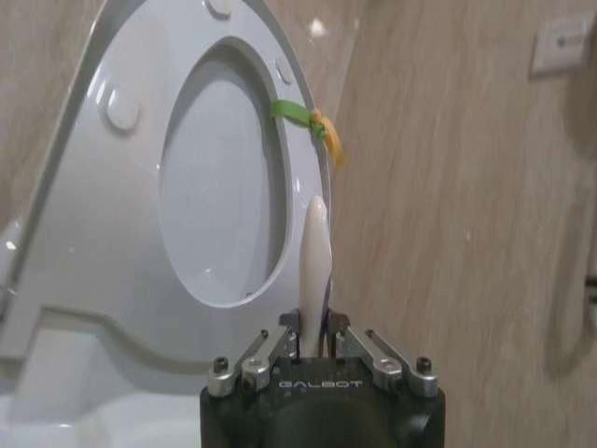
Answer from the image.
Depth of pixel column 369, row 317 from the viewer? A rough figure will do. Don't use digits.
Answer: Seventy-eight centimetres
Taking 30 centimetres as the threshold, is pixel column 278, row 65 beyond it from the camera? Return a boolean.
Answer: True
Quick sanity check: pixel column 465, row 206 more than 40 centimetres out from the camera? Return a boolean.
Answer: True
